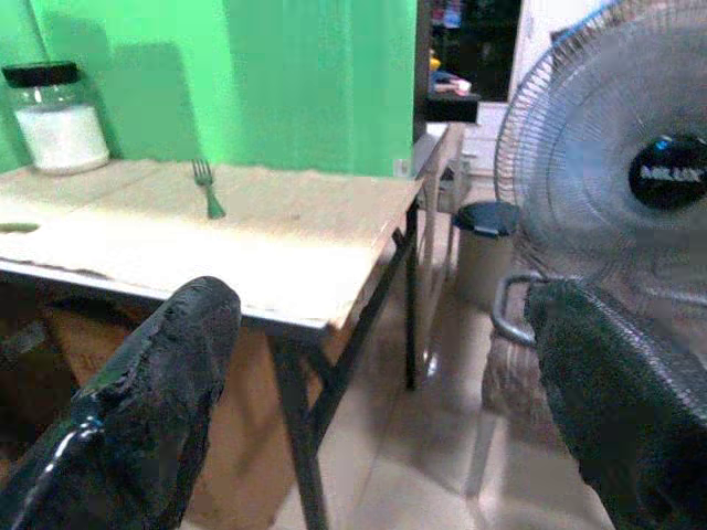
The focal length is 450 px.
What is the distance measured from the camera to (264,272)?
44.9 cm

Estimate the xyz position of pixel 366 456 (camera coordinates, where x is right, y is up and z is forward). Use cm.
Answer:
(2.6, -43.0, 98.1)

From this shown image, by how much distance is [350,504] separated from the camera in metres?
0.890

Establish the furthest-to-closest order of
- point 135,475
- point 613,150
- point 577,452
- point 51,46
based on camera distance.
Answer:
point 51,46, point 613,150, point 577,452, point 135,475

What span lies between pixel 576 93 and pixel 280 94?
0.402 metres

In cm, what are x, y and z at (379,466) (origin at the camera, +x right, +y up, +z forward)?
(5.4, -44.1, 95.6)

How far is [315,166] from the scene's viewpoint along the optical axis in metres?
0.681

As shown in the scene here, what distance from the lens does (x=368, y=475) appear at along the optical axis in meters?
0.939

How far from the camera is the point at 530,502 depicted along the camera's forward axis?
0.876 meters

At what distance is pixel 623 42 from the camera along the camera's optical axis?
554mm

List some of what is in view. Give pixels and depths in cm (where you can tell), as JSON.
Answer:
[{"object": "fork", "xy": [207, 184], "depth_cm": 66.7}, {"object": "small bin", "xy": [485, 247]}]

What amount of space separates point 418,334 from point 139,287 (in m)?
0.805

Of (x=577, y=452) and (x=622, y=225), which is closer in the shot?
(x=577, y=452)

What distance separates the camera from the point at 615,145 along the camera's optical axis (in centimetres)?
57.3

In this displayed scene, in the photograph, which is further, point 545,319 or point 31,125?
point 31,125

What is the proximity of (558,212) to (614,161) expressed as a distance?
9.8 centimetres

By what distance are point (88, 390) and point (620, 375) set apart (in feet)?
0.261

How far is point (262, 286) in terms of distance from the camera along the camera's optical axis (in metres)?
0.426
